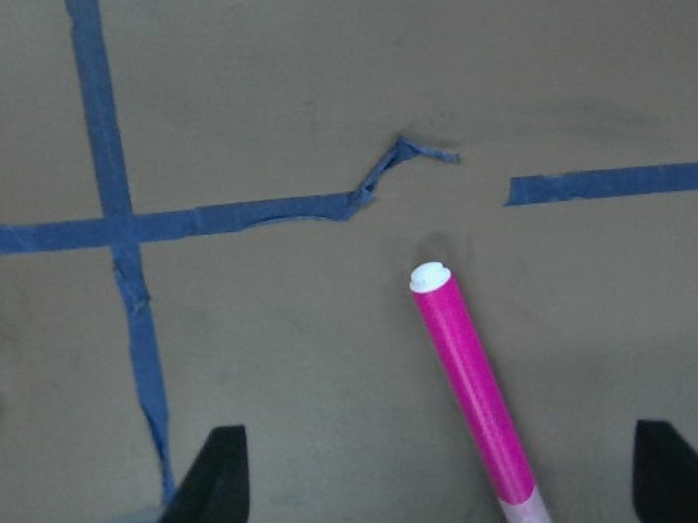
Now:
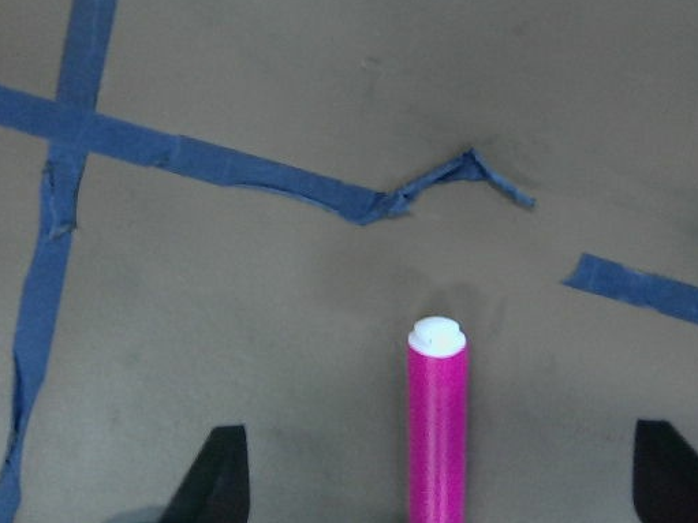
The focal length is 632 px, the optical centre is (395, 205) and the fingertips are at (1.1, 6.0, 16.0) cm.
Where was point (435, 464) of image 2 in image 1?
[463, 368]
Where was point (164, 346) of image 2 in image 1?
[243, 359]
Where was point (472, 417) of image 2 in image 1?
[481, 326]
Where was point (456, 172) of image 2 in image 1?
[397, 157]
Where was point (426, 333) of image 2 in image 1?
[419, 277]
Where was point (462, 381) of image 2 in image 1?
[459, 301]
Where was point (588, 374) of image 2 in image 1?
[552, 263]
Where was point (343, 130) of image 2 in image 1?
[306, 159]
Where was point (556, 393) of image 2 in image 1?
[536, 286]
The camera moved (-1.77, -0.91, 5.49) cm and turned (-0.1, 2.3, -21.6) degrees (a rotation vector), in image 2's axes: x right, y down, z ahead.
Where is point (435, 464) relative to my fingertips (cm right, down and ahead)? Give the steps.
In image 1: (463, 368)
Lens distortion: small
Without the rotation = (463, 368) rotated by (0.1, -2.3, 21.6) degrees = (374, 375)
Parallax in y = 375 - 464 = -89 px
Pixels from centre = 375 - 205 = 170 px
Depth = (focal length * move down - pixels from centre * move ahead) / parallax = (632 * (-0.91) - 170 * 5.49) / (-89) = (-575.12 - 933.3) / (-89) = -1508.42 / (-89) = 16.9 cm
Right of the camera = (x - centre x) * depth / focal length = (435 - 395) * 16.9 / 632 = 1.1 cm
Down from the camera = (y - centre y) * depth / focal length = (464 - 205) * 16.9 / 632 = 6.9 cm
From the fingertips = (right, down, depth) - fingertips = (1.1, 6.9, 16.9) - (1.1, 6.0, 16.0) = (0.0, 0.9, 0.9) cm
Between the fingers? maybe
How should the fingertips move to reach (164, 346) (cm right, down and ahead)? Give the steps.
In image 1: (243, 359)
Lens distortion: small
Without the rotation = (243, 359) rotated by (0.1, -2.3, 21.6) degrees = (170, 287)
Parallax in y = 287 - 346 = -59 px
Pixels from centre = 287 - 205 = 82 px
Depth = (focal length * move down - pixels from centre * move ahead) / parallax = (632 * (-0.91) - 82 * 5.49) / (-59) = (-575.12 - 450.18) / (-59) = -1025.3 / (-59) = 17.4 cm
Right of the camera = (x - centre x) * depth / focal length = (164 - 395) * 17.4 / 632 = -6.4 cm
Down from the camera = (y - centre y) * depth / focal length = (346 - 205) * 17.4 / 632 = 3.9 cm
From the fingertips = (right, down, depth) - fingertips = (-6.4, 3.9, 17.4) - (1.1, 6.0, 16.0) = (-7.5, -2.1, 1.4) cm
Between the fingers? no
